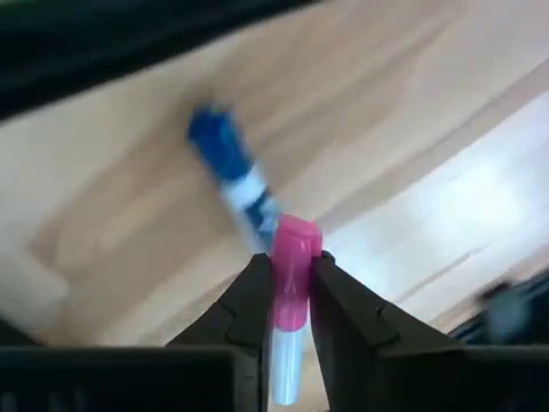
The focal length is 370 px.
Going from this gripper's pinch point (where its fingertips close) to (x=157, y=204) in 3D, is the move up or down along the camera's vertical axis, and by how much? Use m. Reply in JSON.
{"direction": "up", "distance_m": 0.021}

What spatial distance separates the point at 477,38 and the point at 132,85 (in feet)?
0.45

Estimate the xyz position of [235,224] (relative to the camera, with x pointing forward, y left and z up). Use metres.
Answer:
(0.165, 0.018, -0.008)

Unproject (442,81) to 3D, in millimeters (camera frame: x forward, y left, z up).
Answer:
(160, -71, 53)

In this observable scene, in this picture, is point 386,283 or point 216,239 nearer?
point 216,239

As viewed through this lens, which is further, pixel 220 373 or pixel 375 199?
pixel 375 199

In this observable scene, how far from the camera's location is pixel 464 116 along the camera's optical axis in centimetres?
17.2

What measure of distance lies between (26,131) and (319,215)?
12.2 centimetres

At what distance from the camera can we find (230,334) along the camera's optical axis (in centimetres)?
6.2

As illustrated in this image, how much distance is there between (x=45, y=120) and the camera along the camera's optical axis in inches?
4.88

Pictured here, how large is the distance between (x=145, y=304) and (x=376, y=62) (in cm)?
14.6

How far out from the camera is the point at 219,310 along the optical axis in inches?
2.77

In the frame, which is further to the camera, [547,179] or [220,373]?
[547,179]

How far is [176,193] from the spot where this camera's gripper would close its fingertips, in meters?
0.07

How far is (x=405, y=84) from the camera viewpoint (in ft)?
0.51

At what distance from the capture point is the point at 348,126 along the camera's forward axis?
0.16m

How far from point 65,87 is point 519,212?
0.23 meters

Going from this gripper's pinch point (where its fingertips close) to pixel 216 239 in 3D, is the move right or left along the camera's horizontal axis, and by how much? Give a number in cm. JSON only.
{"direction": "left", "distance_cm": 3.1}

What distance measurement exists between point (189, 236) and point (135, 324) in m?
0.06

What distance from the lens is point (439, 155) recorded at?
0.18 m

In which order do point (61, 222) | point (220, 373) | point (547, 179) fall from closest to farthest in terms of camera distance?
point (220, 373) < point (61, 222) < point (547, 179)

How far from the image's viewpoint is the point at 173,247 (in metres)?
0.16

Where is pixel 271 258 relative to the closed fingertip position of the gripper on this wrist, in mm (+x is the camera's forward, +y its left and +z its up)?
(-9, 6, 6)

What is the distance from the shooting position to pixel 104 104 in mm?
127

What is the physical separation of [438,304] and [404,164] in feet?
0.35

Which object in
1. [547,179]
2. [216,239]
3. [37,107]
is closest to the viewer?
[37,107]

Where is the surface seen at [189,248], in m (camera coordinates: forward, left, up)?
(0.164, 0.038, -0.019)
